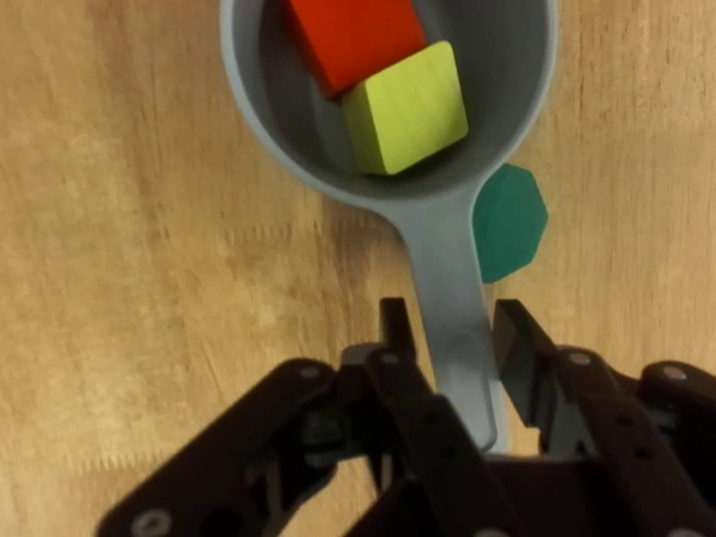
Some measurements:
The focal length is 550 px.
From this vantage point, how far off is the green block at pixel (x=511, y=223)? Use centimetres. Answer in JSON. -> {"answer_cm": 16.6}
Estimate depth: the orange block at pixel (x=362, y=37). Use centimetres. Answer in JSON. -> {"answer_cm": 16.0}
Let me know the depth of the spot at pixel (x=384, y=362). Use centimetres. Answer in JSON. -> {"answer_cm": 12.5}
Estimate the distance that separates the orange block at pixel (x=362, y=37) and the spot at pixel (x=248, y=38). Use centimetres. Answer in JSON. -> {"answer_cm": 3.3}
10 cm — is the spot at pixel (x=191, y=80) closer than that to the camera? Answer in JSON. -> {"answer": false}
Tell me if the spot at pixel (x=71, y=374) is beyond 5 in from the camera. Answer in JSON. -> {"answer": true}
